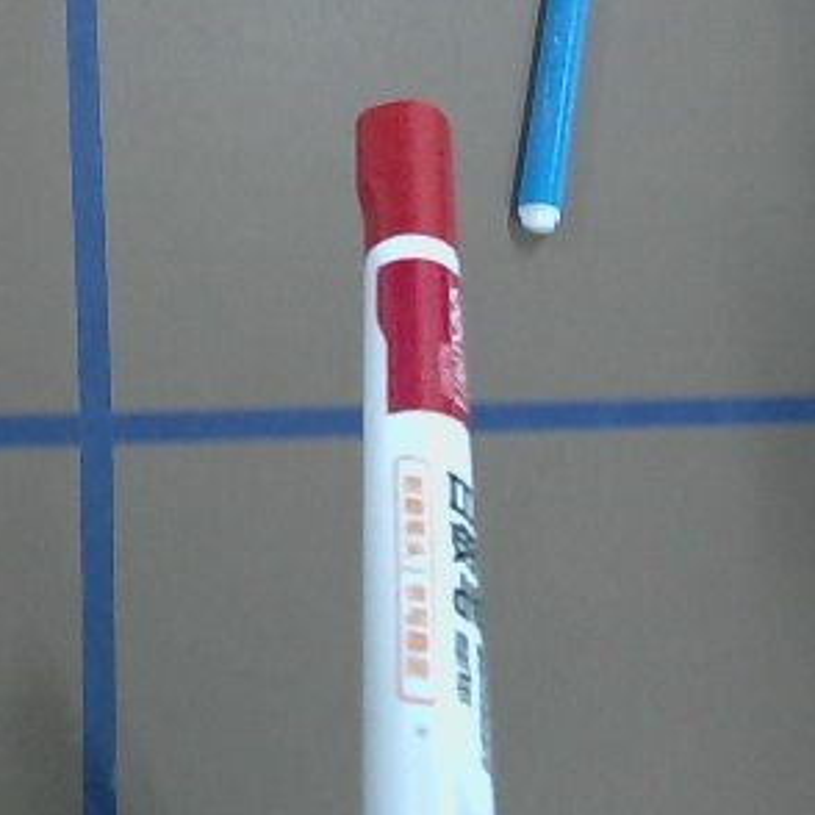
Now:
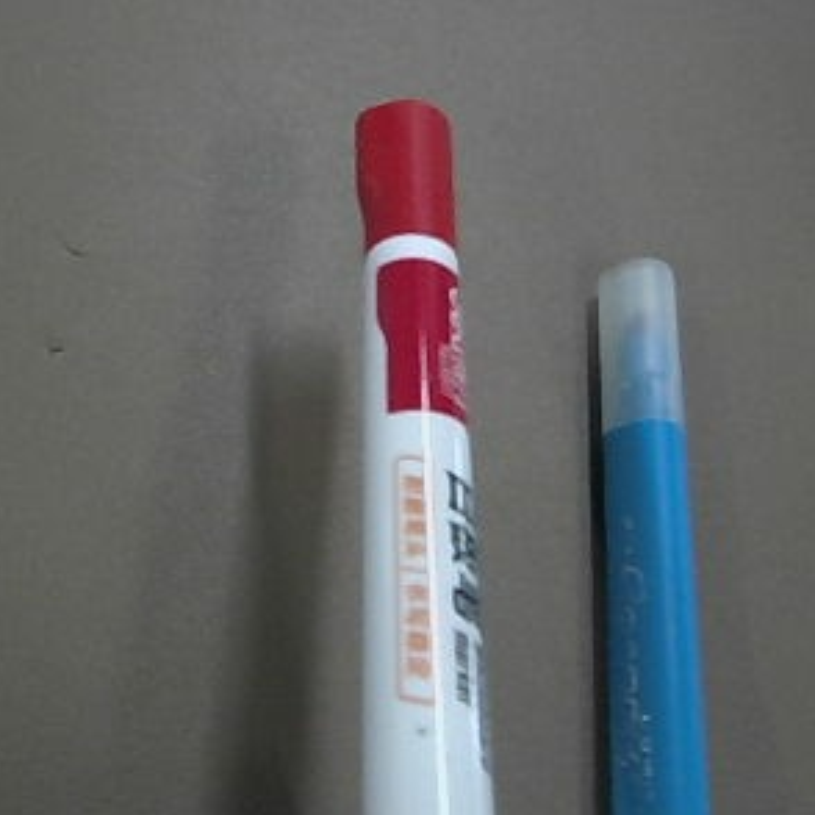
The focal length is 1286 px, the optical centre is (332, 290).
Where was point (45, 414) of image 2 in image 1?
[290, 63]
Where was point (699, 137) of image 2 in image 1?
out of view
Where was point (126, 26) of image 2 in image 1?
out of view
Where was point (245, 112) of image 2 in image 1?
out of view
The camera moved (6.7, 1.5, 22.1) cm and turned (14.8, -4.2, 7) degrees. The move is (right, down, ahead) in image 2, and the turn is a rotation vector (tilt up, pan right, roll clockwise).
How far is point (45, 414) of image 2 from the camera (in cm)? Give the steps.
Match in image 1: (290, 63)
Lens distortion: small
Corrected for the turn = (290, 63) rotated by (-14.8, 4.2, -7) degrees = (378, 398)
Disparity in x = 378 − 45 = 333 px
Pixels from centre = 378 − 332 = 46 px
Depth = (focal length × move right − pixels from centre × move ahead) ÷ disparity = (1286 × 6.7 − 46 × 22.1) ÷ 333 = (8616.2 − 1016.6) ÷ 333 = 7599.6 ÷ 333 = 22.8 cm
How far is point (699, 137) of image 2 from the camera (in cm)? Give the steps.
Match in image 1: out of view, so can't triangulate
Depth by eye ≈ 29.5 cm
